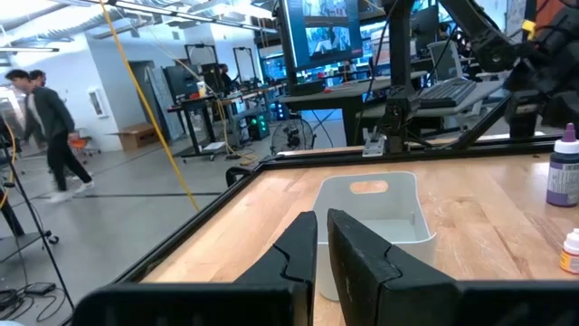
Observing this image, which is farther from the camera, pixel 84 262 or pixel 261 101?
pixel 261 101

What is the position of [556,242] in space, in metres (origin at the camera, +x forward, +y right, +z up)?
(0.359, 0.328, -0.094)

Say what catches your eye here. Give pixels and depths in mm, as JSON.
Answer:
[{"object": "tray", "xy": [380, 213], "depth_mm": 461}]

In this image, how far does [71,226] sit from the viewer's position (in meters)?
2.967

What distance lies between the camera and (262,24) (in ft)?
17.604

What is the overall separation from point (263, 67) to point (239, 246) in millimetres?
5182

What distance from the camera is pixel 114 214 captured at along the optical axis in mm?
3122

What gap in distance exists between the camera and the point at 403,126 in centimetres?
70.2

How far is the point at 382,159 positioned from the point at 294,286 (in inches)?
28.84

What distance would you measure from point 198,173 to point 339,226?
4176 millimetres

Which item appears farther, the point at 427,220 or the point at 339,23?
the point at 339,23

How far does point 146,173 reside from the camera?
14.913ft

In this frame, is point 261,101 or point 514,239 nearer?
point 514,239

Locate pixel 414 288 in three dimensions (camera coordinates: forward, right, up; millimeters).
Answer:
(47, 20, -20)

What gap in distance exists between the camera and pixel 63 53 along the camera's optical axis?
551.2cm

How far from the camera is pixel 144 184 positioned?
3972 millimetres

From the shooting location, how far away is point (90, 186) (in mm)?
4328

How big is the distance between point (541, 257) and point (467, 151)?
37.6 centimetres
